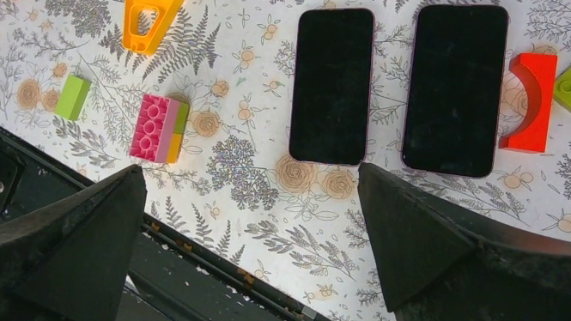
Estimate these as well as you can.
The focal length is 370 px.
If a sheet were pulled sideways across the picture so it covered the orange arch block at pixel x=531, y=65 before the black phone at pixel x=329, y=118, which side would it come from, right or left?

right

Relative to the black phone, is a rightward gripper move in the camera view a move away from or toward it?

toward

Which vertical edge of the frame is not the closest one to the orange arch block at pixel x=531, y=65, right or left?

left

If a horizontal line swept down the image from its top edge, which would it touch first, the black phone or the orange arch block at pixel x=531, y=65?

the orange arch block

